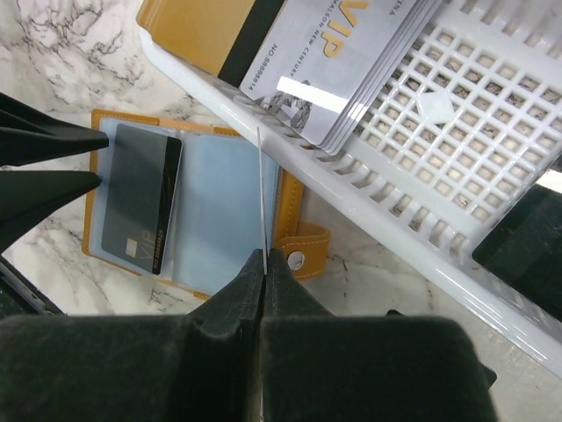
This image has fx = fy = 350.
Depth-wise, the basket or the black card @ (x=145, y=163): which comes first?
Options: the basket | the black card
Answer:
the basket
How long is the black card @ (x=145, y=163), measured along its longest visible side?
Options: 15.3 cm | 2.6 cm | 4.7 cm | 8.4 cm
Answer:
8.4 cm
